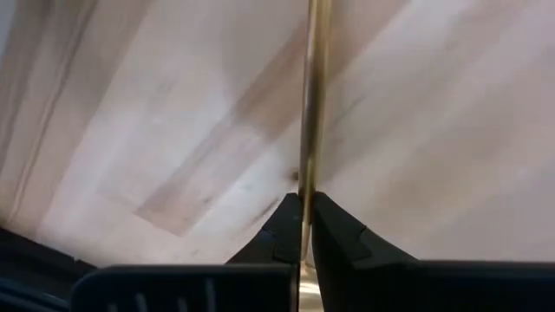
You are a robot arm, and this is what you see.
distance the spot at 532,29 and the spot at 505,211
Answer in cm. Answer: approximately 7.3 cm
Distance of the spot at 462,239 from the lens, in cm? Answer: approximately 12.4 cm
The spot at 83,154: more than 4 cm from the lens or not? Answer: yes
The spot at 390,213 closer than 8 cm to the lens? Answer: no
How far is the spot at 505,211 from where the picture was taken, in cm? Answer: approximately 11.4 cm
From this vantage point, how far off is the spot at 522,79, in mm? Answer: approximately 84 mm
